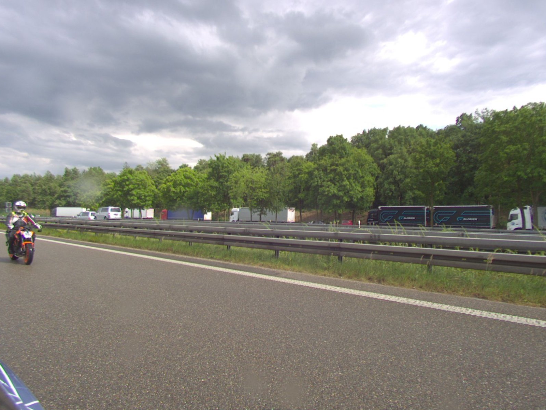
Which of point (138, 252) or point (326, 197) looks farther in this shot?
point (326, 197)

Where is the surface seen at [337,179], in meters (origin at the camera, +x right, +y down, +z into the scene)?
(7.54, -2.93, 39.86)

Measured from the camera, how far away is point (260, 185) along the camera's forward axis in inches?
2072

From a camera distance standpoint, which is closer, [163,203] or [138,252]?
[138,252]

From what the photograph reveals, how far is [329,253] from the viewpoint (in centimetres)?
781

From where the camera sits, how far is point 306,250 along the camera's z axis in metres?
8.21

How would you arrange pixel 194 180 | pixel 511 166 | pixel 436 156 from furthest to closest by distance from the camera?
pixel 194 180 → pixel 436 156 → pixel 511 166

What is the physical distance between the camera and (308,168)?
43951 millimetres

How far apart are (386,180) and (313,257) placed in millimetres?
55666

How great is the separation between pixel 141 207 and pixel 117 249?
69342 millimetres

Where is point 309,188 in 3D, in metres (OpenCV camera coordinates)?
(5.38, -2.33, 49.67)

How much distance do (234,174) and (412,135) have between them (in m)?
39.3

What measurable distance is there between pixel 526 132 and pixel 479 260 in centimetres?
3092

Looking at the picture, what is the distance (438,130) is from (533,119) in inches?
1853

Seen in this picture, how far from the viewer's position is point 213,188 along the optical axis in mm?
57178

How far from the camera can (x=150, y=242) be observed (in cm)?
1319

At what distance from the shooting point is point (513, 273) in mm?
6123

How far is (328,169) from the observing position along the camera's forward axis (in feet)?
133

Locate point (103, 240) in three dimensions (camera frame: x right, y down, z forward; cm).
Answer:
(-741, 150, 1493)

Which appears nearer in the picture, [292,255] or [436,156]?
[292,255]

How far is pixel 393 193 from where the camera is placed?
60863 millimetres

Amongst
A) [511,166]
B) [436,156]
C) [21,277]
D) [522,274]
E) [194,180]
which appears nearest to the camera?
[522,274]

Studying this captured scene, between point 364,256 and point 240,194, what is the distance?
44.7m
